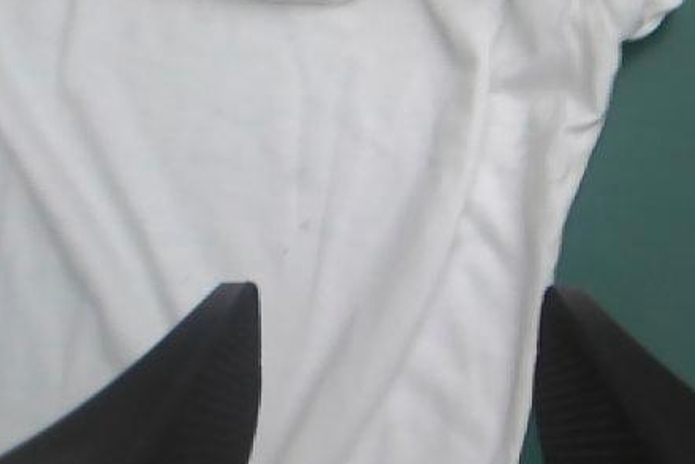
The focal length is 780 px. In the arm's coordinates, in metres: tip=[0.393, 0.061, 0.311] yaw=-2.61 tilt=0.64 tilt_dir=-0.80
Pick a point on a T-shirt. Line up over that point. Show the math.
T-shirt: pixel (281, 40)
Spot straight below the gripper: (479, 343)
Error right in the picture ≈ -0.094 m
Error up in the picture ≈ 0.141 m
Picture right, in the arm's axes = (cos(yaw), sin(yaw)) = (cos(-2.61), sin(-2.61)) = (-0.862, -0.507)
Picture up, in the arm's axes = (-sin(yaw), cos(yaw)) = (0.507, -0.862)
Move = error right × picture right + error up × picture up = -0.094 × (-0.862, -0.507) + 0.141 × (0.507, -0.862) = (0.153, -0.074) m
Target = tip + move = (0.393, 0.061) + (0.153, -0.074) = (0.546, -0.013) m
Length of the move = √(0.153² + (-0.074)²) = 0.170 m
Lined up to begin with (within 0.02 m)? 0.170 ≥ 0.02, so no
